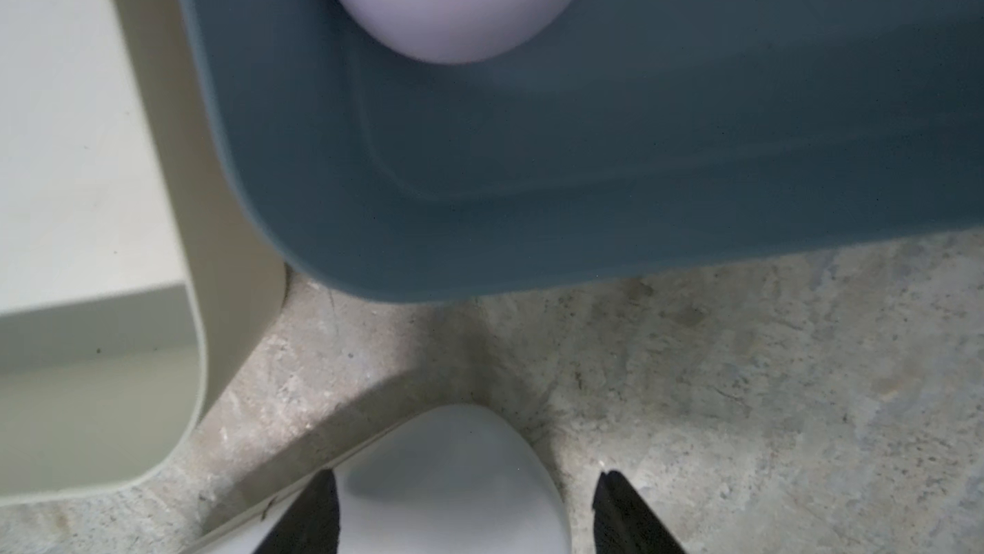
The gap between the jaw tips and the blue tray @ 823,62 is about 113 millimeters.
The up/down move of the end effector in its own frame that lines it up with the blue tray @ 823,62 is 75 millimeters up.
